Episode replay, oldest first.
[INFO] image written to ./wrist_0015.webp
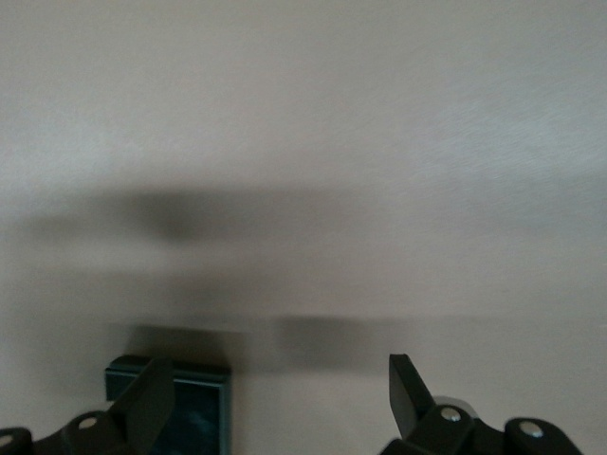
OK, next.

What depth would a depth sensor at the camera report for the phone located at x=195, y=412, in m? 0.205 meters
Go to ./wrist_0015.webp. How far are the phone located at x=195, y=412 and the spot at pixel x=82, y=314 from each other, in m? 0.092 meters
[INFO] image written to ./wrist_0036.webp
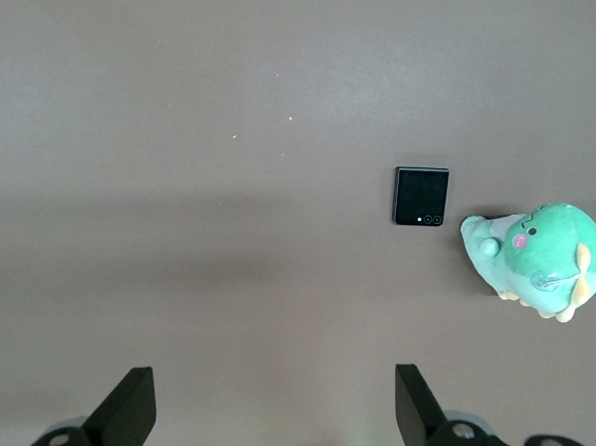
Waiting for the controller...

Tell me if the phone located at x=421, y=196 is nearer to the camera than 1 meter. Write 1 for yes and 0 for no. 1
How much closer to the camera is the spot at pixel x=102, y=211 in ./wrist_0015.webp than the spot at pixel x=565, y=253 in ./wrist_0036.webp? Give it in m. 0.213 meters
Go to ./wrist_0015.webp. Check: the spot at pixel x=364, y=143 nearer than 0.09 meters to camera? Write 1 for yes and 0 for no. 0
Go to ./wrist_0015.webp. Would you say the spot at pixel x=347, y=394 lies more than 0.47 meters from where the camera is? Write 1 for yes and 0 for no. 0
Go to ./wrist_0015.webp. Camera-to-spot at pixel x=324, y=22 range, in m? 0.182 meters
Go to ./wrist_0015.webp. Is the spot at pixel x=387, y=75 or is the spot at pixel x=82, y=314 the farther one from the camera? the spot at pixel x=82, y=314
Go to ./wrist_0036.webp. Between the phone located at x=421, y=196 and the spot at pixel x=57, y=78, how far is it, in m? 0.534 meters
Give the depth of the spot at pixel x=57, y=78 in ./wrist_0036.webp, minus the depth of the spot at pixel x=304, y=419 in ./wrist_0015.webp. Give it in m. 0.350 meters
